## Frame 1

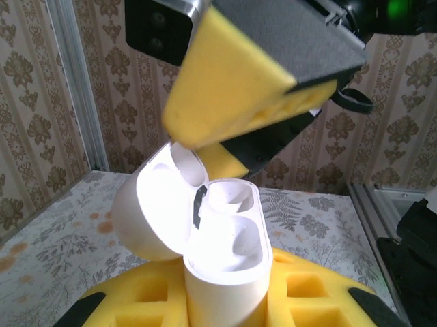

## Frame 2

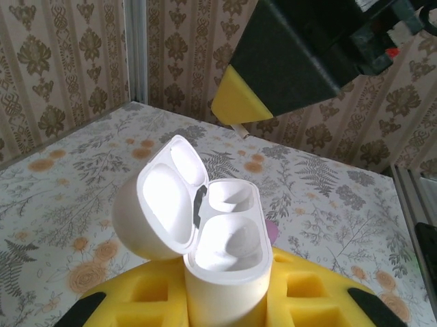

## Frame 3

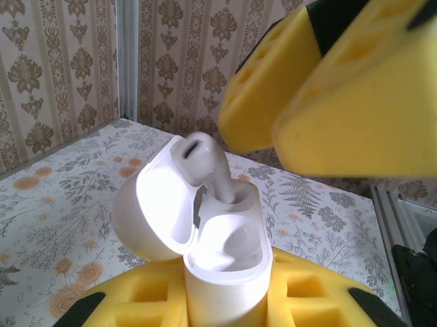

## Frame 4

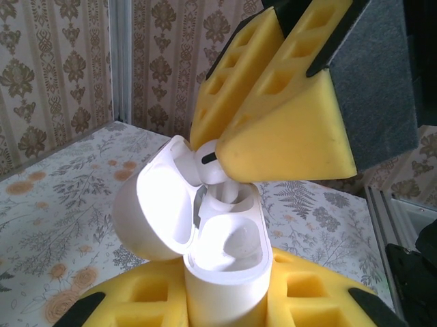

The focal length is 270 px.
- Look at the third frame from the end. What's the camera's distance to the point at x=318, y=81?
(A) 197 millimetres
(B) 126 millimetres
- (B) 126 millimetres
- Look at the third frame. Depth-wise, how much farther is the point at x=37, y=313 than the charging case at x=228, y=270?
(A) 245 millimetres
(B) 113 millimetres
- (A) 245 millimetres
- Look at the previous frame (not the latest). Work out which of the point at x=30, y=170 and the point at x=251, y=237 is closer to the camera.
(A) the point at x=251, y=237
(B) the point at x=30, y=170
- (A) the point at x=251, y=237
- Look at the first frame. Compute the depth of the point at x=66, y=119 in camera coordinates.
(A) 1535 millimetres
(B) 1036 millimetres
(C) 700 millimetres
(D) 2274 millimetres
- (C) 700 millimetres
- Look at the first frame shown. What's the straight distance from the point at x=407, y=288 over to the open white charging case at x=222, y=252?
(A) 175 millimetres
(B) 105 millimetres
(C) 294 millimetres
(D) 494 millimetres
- (D) 494 millimetres
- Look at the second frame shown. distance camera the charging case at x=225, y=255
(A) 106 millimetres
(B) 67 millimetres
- (B) 67 millimetres
